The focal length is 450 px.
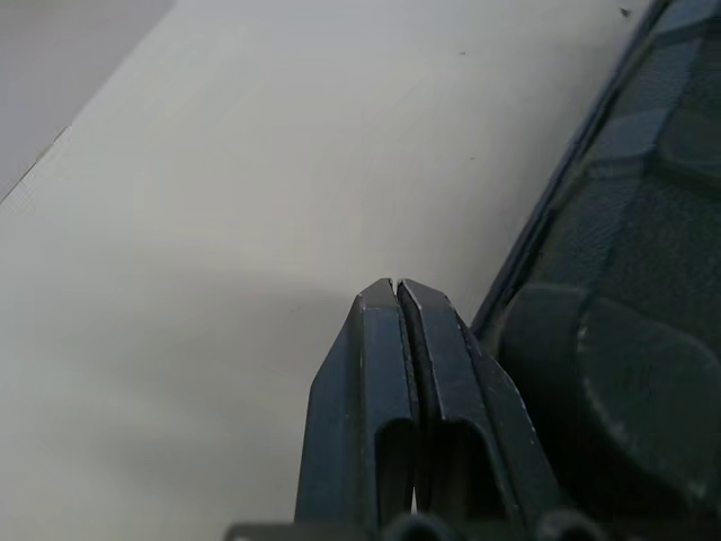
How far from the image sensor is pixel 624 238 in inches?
2.87

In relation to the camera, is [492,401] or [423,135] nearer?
[492,401]

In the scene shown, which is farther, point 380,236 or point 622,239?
point 380,236

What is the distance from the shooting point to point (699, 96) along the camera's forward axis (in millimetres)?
89

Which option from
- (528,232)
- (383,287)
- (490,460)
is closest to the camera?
(490,460)

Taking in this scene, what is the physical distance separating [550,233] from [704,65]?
0.160 ft

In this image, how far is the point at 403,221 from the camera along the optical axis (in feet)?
0.411

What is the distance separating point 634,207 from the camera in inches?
2.93

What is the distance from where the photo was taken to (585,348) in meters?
0.065

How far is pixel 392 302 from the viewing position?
0.250ft

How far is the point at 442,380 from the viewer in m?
0.065

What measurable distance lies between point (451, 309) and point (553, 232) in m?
0.035

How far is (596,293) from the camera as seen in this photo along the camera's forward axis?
6.8 centimetres

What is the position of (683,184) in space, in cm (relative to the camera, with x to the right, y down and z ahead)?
(5.4, -1.5, 7.5)

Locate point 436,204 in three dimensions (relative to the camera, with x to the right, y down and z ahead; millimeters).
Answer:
(22, -19, 126)

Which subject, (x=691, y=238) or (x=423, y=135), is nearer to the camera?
(x=691, y=238)

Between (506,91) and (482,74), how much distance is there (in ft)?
0.034

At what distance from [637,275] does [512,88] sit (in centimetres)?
9.2

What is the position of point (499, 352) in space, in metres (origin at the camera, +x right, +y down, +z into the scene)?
(0.025, 0.014, 0.079)

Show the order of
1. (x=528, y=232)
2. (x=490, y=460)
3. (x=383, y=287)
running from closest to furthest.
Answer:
(x=490, y=460) < (x=383, y=287) < (x=528, y=232)

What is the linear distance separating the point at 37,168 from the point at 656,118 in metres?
0.168

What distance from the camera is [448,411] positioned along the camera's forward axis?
6.1 cm

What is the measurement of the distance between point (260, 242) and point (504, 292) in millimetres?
66
